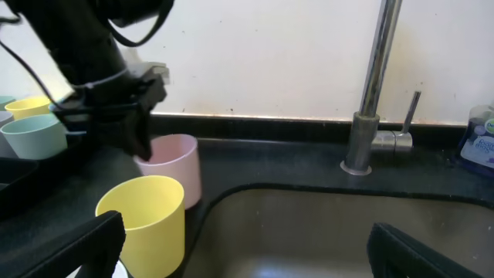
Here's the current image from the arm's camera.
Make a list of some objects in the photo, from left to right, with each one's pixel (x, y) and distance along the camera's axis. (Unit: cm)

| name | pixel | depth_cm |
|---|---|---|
| black dish rack | [24, 183] | 34.0 |
| yellow cup | [27, 107] | 49.7 |
| light green cup | [41, 137] | 37.4 |
| yellow cup | [151, 208] | 26.8 |
| sink | [251, 233] | 37.3 |
| metal faucet | [364, 138] | 37.1 |
| dish soap bottle | [475, 151] | 39.2 |

